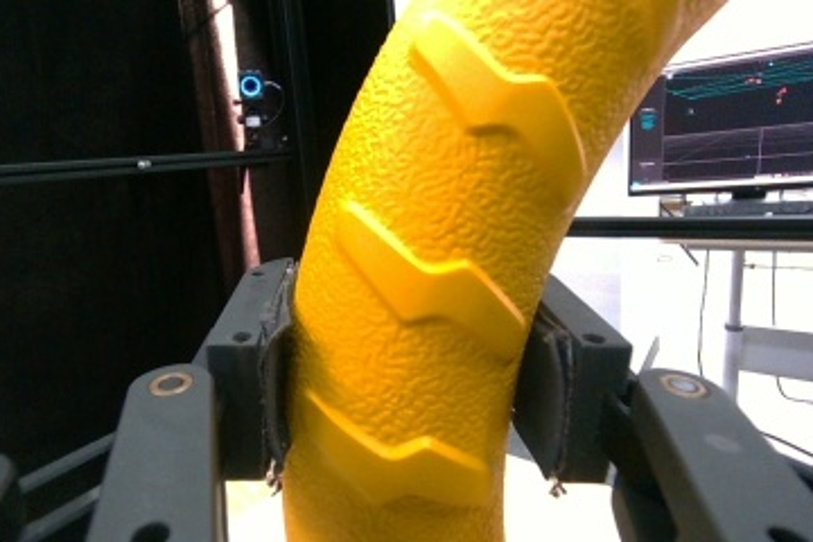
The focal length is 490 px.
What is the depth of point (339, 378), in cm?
7.2
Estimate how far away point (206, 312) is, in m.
1.426
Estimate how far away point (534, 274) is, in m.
0.068
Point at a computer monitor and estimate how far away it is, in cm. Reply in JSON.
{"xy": [732, 120], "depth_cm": 129.4}
